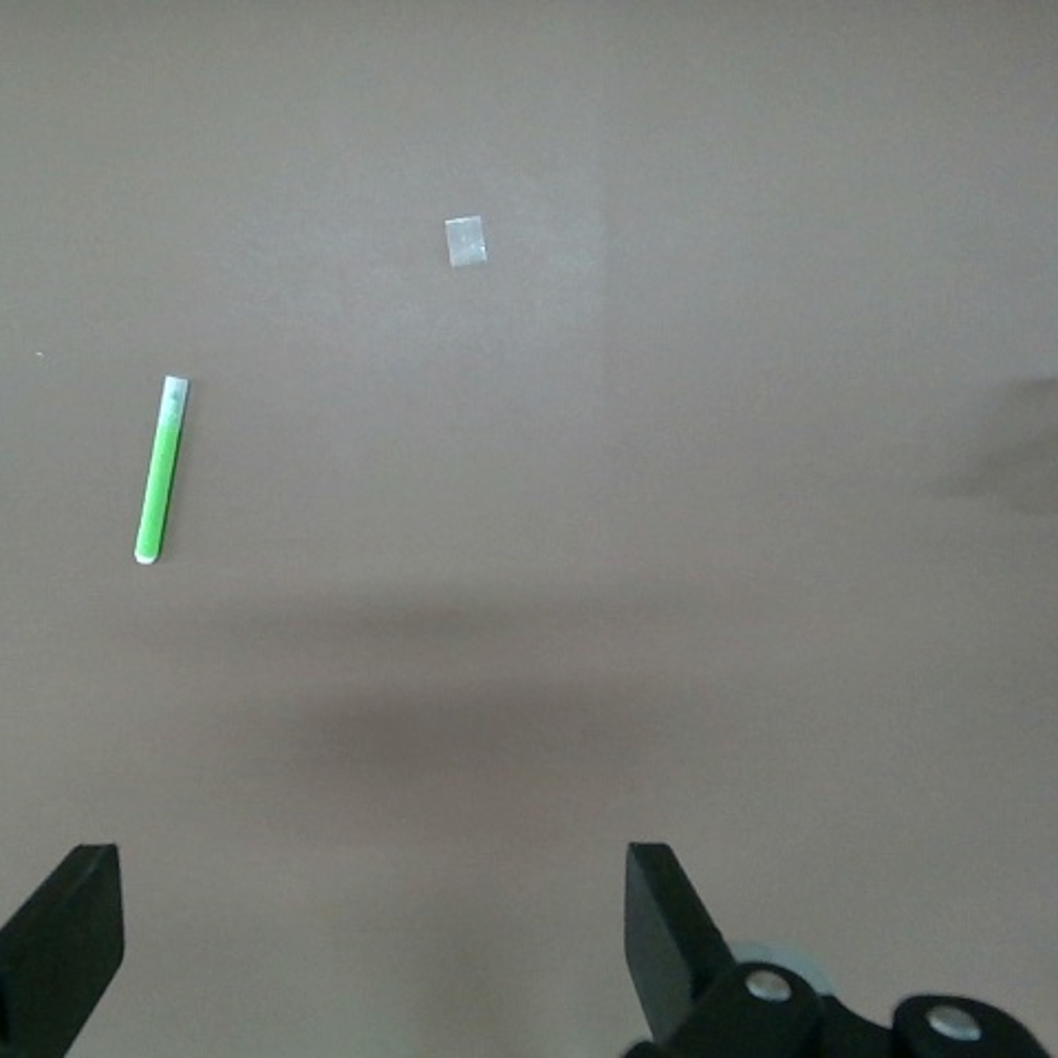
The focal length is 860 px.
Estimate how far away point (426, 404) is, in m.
0.581
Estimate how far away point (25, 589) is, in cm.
61.3
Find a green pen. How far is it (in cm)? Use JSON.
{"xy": [175, 386], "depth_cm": 58.2}
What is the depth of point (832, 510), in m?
0.581
